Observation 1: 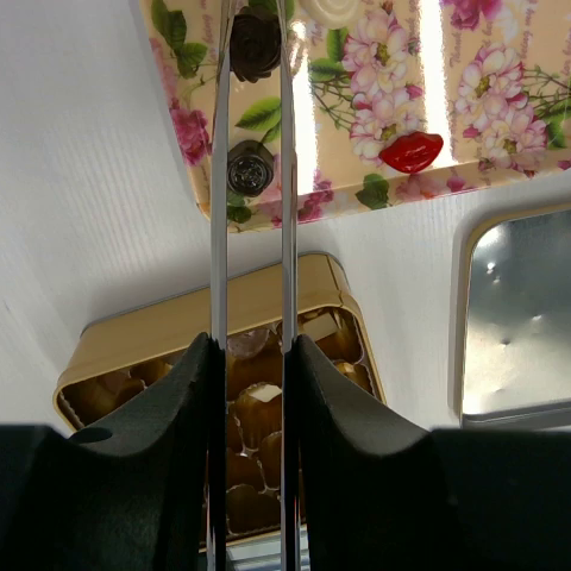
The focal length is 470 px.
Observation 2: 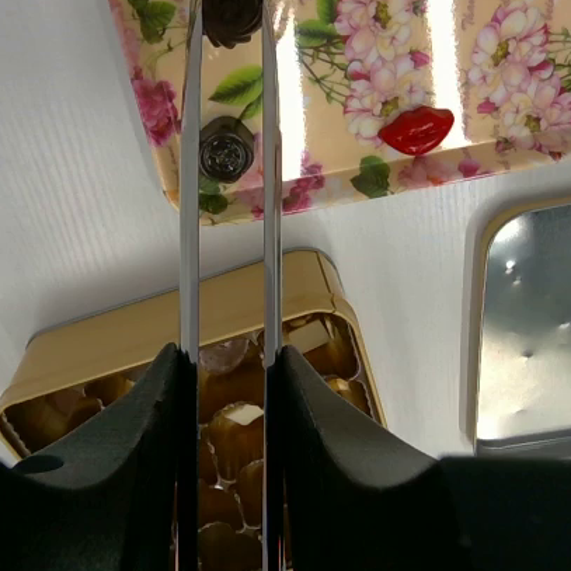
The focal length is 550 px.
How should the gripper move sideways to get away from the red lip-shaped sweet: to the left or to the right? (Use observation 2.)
left
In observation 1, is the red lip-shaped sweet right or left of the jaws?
right
